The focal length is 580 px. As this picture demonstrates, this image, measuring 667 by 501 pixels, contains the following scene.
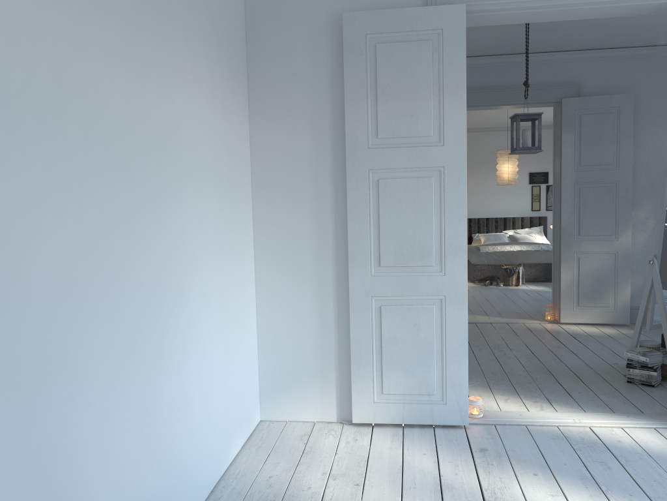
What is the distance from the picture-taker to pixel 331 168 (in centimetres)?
334

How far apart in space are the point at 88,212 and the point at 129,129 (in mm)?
394

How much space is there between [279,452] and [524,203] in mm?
9653

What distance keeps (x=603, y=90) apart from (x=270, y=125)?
13.7 feet

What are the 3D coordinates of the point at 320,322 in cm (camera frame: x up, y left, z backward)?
(-36, 8, -343)

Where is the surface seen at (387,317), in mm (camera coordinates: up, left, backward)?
(-321, -311, -3300)

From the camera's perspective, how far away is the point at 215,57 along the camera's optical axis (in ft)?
9.15

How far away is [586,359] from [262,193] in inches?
121

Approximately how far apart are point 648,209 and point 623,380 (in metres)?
2.61

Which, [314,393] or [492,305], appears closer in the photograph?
[314,393]

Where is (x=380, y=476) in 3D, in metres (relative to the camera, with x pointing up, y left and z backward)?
(-1.02, -0.22, -2.74)

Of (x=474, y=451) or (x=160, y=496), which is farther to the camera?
(x=474, y=451)

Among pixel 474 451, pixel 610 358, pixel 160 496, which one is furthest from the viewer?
pixel 610 358

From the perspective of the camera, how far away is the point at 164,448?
2.14 m

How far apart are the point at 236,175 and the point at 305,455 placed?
1.52 m

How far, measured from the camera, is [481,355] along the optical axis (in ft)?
16.2

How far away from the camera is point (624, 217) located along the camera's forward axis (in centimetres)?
586

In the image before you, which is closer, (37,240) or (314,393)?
(37,240)

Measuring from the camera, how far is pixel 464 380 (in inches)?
129

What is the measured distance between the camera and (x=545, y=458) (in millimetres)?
2883

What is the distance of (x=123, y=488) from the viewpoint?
1835 millimetres

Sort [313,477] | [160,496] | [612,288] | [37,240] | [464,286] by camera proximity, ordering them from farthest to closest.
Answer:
[612,288] > [464,286] > [313,477] > [160,496] > [37,240]

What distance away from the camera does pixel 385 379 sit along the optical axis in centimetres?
333
